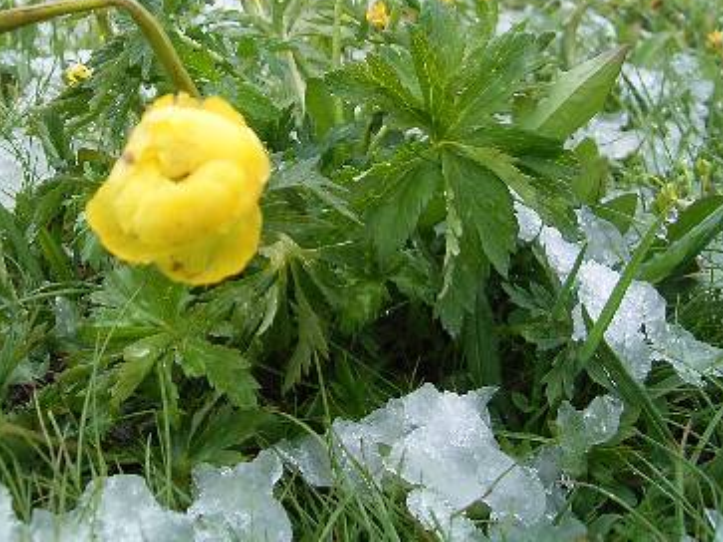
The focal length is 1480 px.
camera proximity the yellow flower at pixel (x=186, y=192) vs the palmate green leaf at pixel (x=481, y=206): yellow flower
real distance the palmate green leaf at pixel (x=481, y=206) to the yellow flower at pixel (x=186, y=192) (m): 0.105
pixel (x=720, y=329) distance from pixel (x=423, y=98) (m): 0.126
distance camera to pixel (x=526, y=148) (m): 0.345
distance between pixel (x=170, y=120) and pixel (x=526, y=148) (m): 0.109
